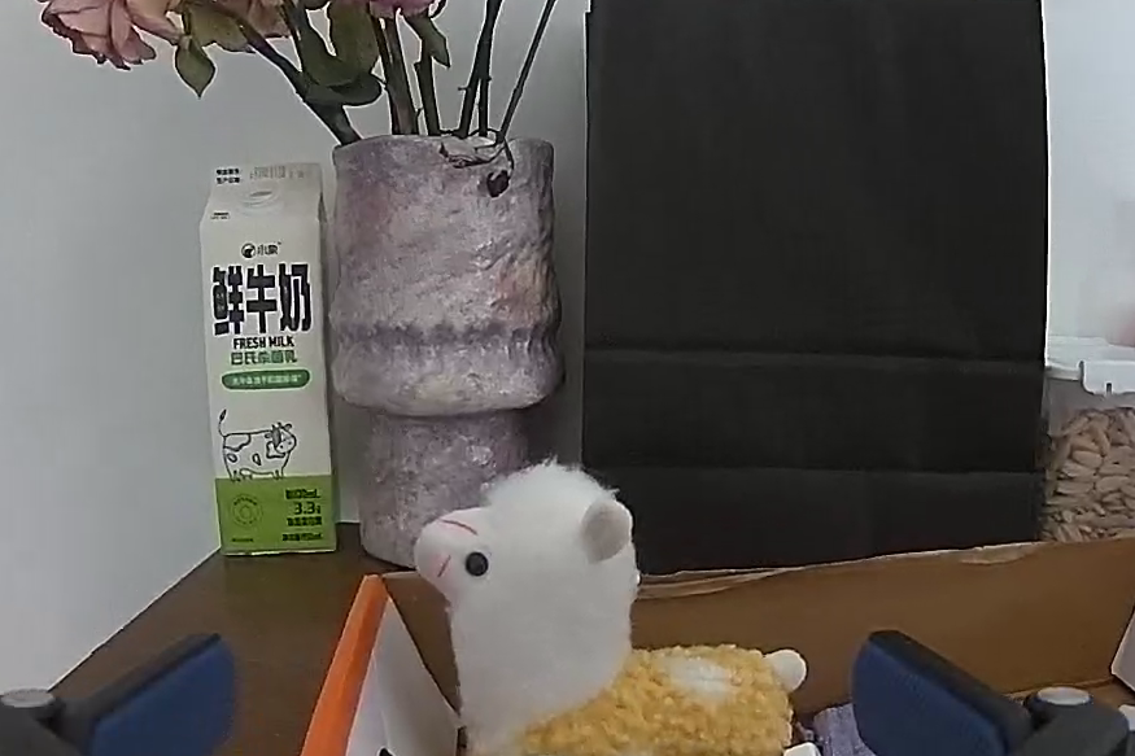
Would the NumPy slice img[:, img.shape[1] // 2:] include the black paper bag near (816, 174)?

yes

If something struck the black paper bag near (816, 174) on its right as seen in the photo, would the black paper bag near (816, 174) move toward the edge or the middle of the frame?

the middle

